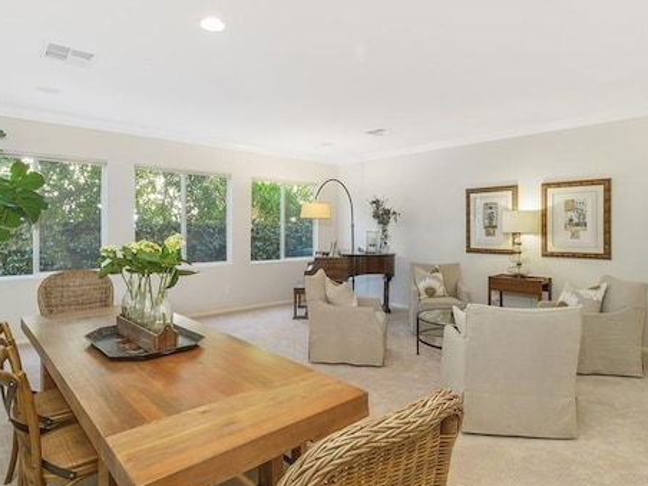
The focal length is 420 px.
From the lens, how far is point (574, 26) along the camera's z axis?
2.61 meters

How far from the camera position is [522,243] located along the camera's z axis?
17.5ft

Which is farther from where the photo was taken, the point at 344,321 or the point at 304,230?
the point at 304,230

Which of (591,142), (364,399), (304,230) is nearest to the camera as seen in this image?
(364,399)

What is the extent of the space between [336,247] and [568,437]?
17.2 ft

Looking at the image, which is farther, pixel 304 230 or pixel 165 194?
pixel 304 230

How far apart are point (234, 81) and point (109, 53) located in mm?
984

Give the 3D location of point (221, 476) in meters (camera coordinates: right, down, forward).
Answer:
(-0.27, 0.61, 1.13)

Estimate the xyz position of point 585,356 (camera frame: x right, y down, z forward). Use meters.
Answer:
(2.38, 1.03, 3.83)

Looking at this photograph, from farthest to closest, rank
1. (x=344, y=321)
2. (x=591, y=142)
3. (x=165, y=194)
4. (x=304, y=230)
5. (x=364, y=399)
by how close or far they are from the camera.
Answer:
(x=304, y=230), (x=165, y=194), (x=591, y=142), (x=344, y=321), (x=364, y=399)

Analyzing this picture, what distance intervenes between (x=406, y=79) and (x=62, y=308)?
324cm

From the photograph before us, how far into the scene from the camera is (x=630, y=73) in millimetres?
3414

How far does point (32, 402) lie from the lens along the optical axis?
1.49m

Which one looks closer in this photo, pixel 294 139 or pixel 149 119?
pixel 149 119

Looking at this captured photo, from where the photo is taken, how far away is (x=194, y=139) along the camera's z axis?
5922 mm

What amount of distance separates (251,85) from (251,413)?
3131 mm

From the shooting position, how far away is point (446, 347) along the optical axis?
3.10 meters

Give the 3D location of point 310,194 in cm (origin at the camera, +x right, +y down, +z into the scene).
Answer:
(-24, -90, 755)

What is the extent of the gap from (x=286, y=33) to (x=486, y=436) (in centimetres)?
294

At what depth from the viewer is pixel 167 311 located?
2068mm

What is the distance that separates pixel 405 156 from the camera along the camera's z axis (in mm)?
6695

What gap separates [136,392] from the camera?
152 cm

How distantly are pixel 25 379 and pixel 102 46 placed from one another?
248 centimetres
